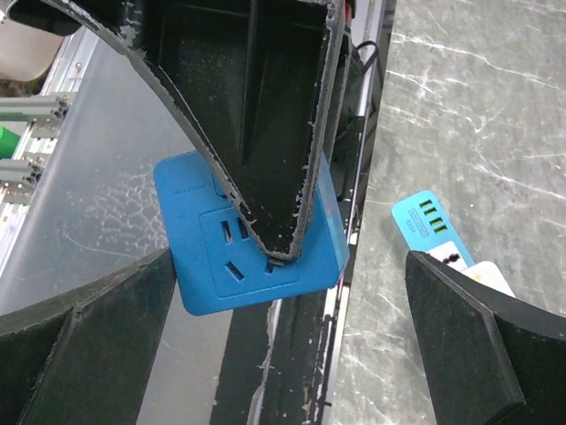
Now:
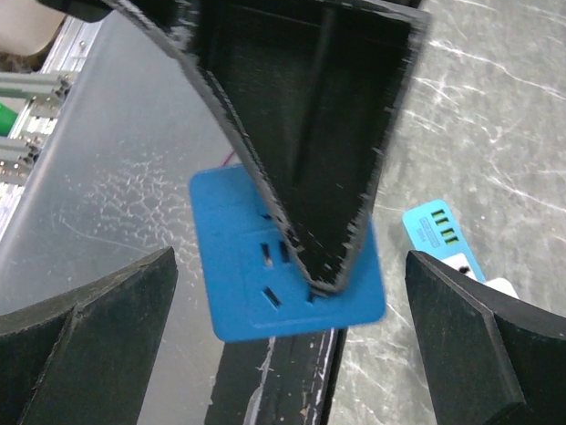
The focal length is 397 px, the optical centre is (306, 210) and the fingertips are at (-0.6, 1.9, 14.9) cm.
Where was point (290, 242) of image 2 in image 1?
[244, 216]
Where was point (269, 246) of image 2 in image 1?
[229, 223]
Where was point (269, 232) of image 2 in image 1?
[228, 210]
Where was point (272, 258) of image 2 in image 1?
[233, 234]
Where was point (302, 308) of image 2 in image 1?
[262, 279]
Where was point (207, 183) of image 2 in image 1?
[170, 169]
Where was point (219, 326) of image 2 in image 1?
[189, 302]
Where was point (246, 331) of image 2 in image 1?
[213, 304]
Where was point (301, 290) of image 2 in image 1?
[260, 262]
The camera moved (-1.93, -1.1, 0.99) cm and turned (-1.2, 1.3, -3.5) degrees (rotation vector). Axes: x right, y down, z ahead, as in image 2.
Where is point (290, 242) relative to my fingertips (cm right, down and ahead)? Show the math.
In image 1: (244, 216)
Lens distortion: small
Corrected for the turn = (244, 216) rotated by (1.2, -1.3, 3.5) degrees = (235, 204)
Parallax in x = 235 - 290 = -55 px
Pixels from centre = 235 - 306 = -71 px
Depth = (focal length × move right - pixels from centre × move ahead) / parallax = (397 × (-1.93) - (-71) × 0.99) / (-55) = (-766.21 - (-70.29)) / (-55) = -695.92 / (-55) = 12.7 cm
Right of the camera = (x - centre x) × depth / focal length = (290 - 306) × 12.7 / 397 = -0.5 cm
Down from the camera = (y - centre y) × depth / focal length = (242 - 210) × 12.7 / 397 = 1.0 cm
Offset = (right, down, depth) - fingertips = (-0.5, 1.0, 12.7) - (-0.6, 1.9, 14.9) = (0.1, -0.9, -2.2) cm
Between the fingers? no
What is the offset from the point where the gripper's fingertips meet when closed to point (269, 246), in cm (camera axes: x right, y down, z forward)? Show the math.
In image 1: (229, 223)
Lens distortion: small
Corrected for the turn = (229, 223) rotated by (1.2, -1.3, 3.5) degrees = (219, 210)
Parallax in x = 219 - 269 = -50 px
Pixels from centre = 219 - 306 = -87 px
Depth = (focal length × move right - pixels from centre × move ahead) / parallax = (397 × (-1.93) - (-87) × 0.99) / (-50) = (-766.21 - (-86.13)) / (-50) = -680.08 / (-50) = 13.6 cm
Right of the camera = (x - centre x) × depth / focal length = (269 - 306) × 13.6 / 397 = -1.3 cm
Down from the camera = (y - centre y) × depth / focal length = (246 - 210) × 13.6 / 397 = 1.2 cm
Offset = (right, down, depth) - fingertips = (-1.3, 1.2, 13.6) - (-0.6, 1.9, 14.9) = (-0.7, -0.7, -1.3) cm
Between the fingers? maybe
